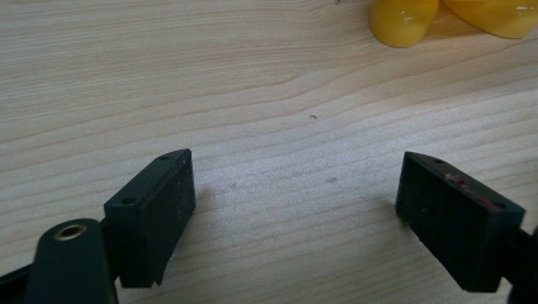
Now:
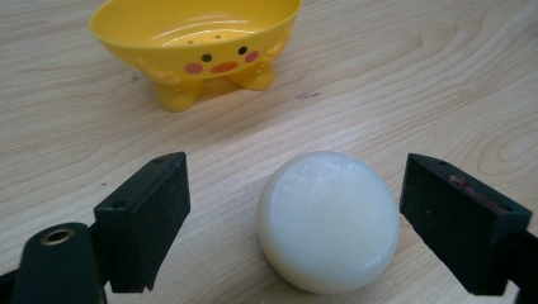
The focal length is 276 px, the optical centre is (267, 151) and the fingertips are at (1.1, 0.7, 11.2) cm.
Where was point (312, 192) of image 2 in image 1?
out of view
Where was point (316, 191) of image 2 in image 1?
out of view
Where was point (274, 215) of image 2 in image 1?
out of view
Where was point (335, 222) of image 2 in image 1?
out of view
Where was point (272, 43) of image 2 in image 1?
out of view
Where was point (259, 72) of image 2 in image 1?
[522, 11]
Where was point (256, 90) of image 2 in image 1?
[507, 38]
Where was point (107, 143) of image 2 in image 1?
[313, 69]
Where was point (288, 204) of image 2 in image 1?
out of view
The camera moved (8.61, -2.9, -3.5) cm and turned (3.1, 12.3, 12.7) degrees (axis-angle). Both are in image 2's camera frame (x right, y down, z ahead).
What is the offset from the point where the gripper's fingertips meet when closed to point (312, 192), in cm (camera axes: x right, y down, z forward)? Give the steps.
Same point in image 1: out of view, so can't triangulate
Depth by eye ≈ 12.7 cm
Right of the camera = (x - centre x) × depth / focal length = (312 - 267) × 12.7 / 276 = 2.1 cm
Down from the camera = (y - centre y) × depth / focal length = (192 - 151) × 12.7 / 276 = 1.9 cm
Offset = (right, down, depth) - fingertips = (2.1, 1.9, 12.7) - (1.1, 0.7, 11.2) = (1.0, 1.2, 1.5) cm
Between the fingers? maybe
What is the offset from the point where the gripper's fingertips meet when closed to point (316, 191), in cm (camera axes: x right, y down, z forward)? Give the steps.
Same point in image 1: out of view, so can't triangulate
Depth by eye ≈ 12.7 cm
Right of the camera = (x - centre x) × depth / focal length = (316 - 267) × 12.7 / 276 = 2.3 cm
Down from the camera = (y - centre y) × depth / focal length = (191 - 151) × 12.7 / 276 = 1.8 cm
Offset = (right, down, depth) - fingertips = (2.3, 1.8, 12.7) - (1.1, 0.7, 11.2) = (1.2, 1.1, 1.5) cm
Between the fingers? maybe
